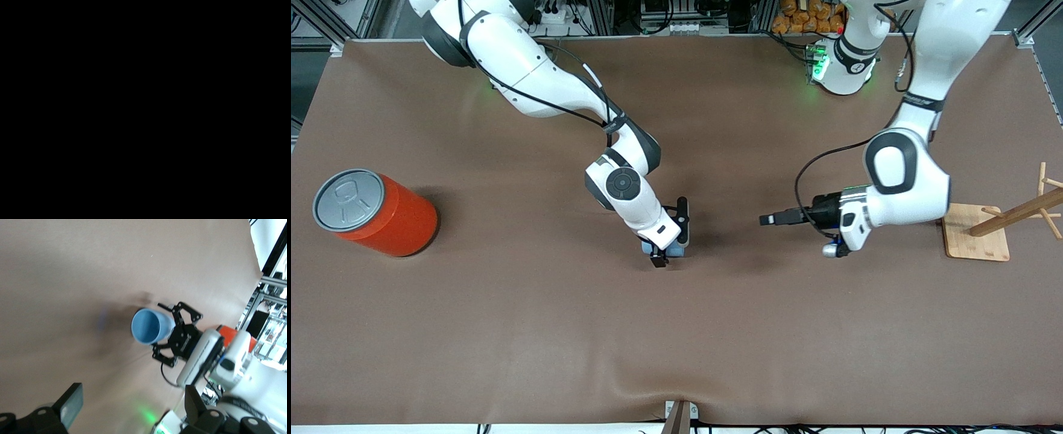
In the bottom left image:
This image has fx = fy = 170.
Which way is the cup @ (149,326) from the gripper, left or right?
Right.

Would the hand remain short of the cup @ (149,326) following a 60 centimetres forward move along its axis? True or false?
False.

